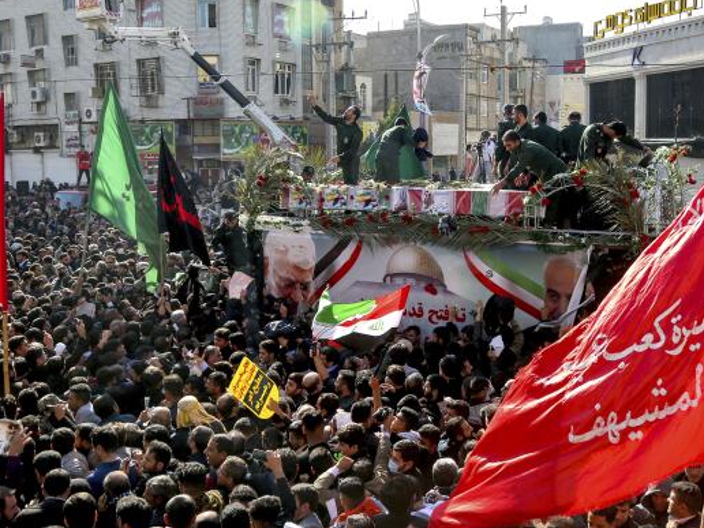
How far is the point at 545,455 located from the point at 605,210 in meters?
6.53

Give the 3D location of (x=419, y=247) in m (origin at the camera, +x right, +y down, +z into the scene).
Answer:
(0.94, -0.23, 11.32)

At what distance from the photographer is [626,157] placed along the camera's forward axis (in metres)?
9.67

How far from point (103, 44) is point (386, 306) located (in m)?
29.9

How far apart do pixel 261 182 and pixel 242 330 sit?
106 inches

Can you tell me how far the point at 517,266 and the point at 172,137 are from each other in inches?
1044

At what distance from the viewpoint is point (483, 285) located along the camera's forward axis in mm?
10766

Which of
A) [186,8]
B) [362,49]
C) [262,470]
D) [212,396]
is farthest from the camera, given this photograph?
[362,49]

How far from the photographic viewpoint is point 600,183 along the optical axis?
31.6 ft

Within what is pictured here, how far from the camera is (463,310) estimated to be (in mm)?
11019

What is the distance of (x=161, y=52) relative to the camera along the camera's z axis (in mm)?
34201

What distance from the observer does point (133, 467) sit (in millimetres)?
5965

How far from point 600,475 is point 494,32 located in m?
48.2

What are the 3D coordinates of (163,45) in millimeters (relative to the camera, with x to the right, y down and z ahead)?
(-7555, -8775, 33113)

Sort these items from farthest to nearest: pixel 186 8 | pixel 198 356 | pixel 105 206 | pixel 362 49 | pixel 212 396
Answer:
pixel 362 49 → pixel 186 8 → pixel 105 206 → pixel 198 356 → pixel 212 396

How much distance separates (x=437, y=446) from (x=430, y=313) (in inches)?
214

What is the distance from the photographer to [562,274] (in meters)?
10.2

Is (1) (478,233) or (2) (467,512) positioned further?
(1) (478,233)

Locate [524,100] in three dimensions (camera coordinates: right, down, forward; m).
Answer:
(11.07, -10.50, 51.48)

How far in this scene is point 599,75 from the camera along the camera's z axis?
111ft

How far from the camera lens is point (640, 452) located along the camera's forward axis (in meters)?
3.67

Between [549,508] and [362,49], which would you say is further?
[362,49]

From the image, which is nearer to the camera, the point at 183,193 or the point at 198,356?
the point at 198,356
